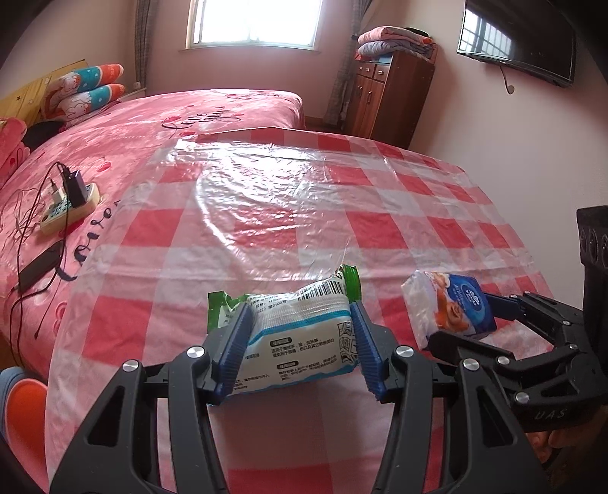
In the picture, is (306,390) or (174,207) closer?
(306,390)

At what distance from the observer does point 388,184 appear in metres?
0.307

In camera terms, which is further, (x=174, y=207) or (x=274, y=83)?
(x=274, y=83)

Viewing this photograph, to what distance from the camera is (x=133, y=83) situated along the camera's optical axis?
1.581 meters

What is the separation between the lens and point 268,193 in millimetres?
252

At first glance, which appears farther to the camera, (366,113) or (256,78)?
(256,78)

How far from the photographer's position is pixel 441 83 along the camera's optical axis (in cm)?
95.4

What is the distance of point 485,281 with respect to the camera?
0.659 ft

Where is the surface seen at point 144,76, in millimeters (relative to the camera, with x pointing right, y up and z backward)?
(-1778, 1952, -1647)

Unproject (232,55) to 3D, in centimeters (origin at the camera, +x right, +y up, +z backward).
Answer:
(-71.3, 201.4, -173.8)

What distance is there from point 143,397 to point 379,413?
5.05 inches

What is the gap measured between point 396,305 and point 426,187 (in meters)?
0.248

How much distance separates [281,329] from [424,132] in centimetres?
158.2

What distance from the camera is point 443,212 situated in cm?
28.3

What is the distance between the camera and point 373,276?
18.8 centimetres

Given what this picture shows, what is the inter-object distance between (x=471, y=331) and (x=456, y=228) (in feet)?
0.630

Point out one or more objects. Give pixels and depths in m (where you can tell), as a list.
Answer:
- red-checked table (266,213): 0.227 m
- phone (40,270)
- clear plastic sheet (289,190)
- wooden cabinet (388,95): 1.180 m
- pink bed (213,110): 0.803 m

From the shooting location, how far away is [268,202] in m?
0.240
